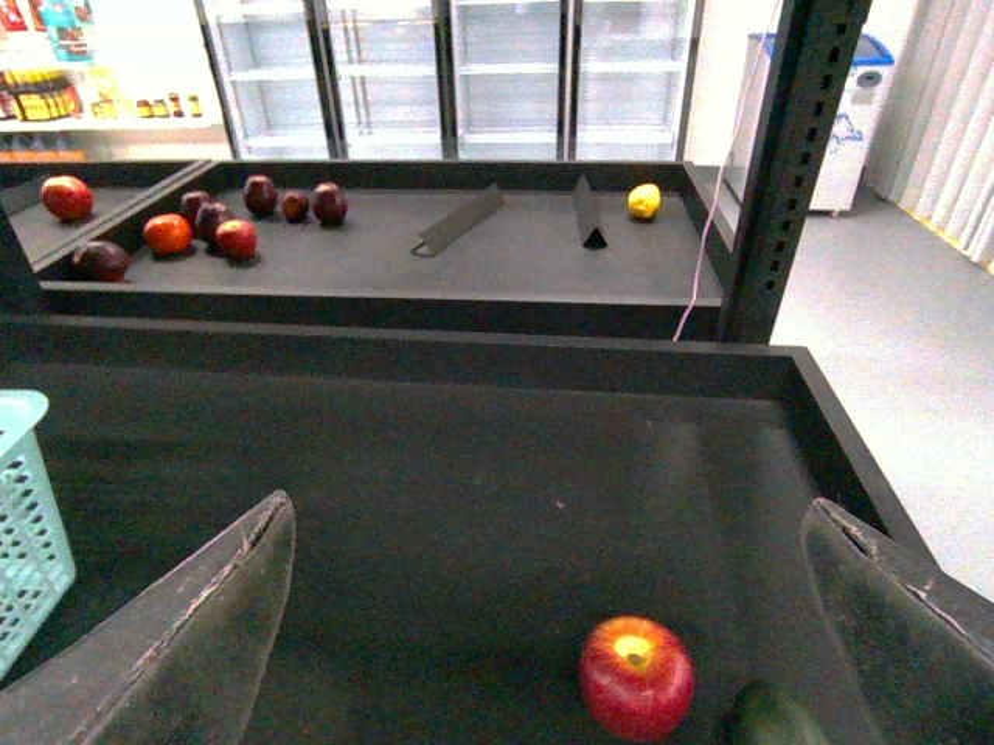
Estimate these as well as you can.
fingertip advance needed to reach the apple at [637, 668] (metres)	0.198
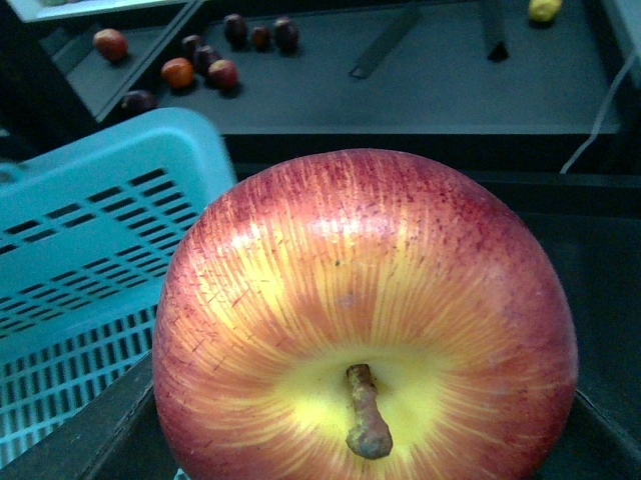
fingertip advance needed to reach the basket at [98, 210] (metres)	0.167
